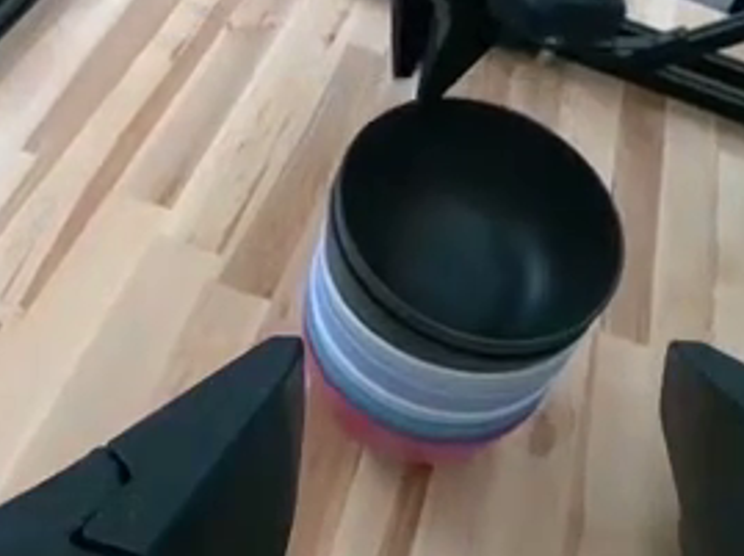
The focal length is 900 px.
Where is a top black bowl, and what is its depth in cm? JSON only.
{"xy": [477, 225], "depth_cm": 44.5}
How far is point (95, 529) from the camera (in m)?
0.063
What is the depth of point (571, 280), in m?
0.425
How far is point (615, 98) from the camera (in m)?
0.854
